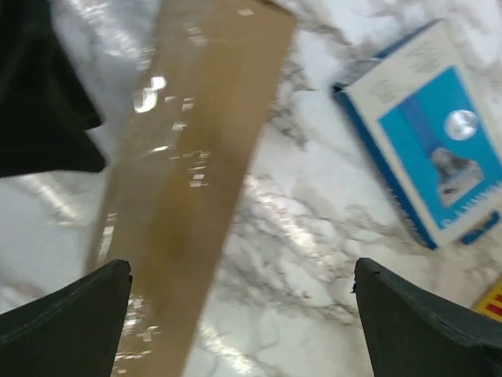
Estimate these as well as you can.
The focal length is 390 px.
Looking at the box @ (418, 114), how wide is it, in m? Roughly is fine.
Close to 0.12 m.
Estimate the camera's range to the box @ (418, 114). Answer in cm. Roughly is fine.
Approximately 36 cm.
